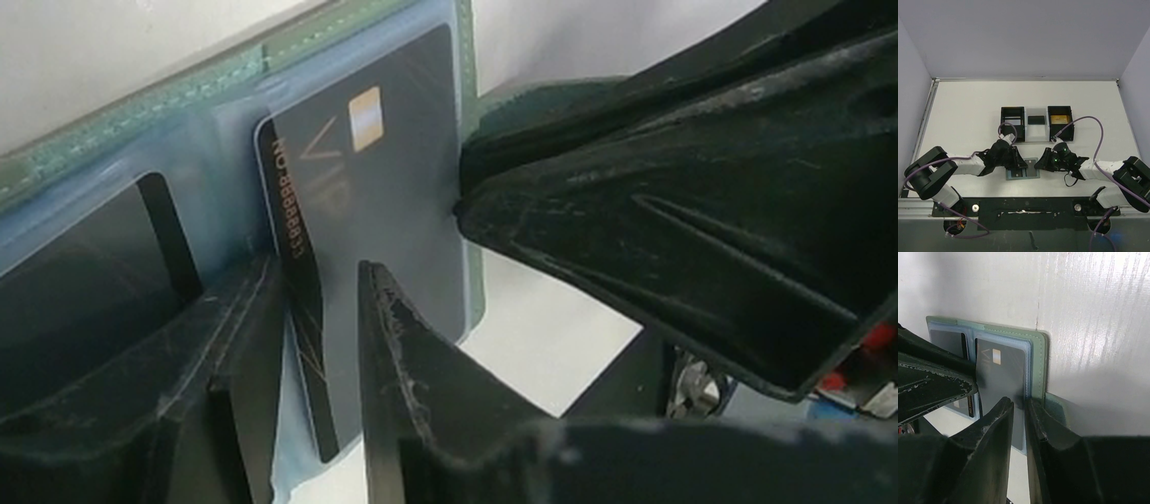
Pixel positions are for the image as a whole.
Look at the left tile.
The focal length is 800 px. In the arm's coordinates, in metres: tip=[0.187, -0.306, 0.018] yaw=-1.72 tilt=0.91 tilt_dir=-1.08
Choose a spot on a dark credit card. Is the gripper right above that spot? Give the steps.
Dark credit card: pixel (382, 166)
Going straight down, the gripper lands at: (296, 259)
Error right in the picture ≈ 0.026 m
Error up in the picture ≈ 0.012 m
Picture right, in the arm's axes = (cos(yaw), sin(yaw)) = (cos(-1.72), sin(-1.72)) = (-0.149, -0.989)
Picture up, in the arm's axes = (-sin(yaw), cos(yaw)) = (0.989, -0.149)
Move = error right × picture right + error up × picture up = 0.026 × (-0.149, -0.989) + 0.012 × (0.989, -0.149) = (0.008, -0.028) m
New position = tip + move = (0.187, -0.306) + (0.008, -0.028) = (0.195, -0.334) m
Length of the move = √(0.008² + (-0.028)²) = 0.029 m
Lined up (within 0.02 m)? 0.029 ≥ 0.02, so no
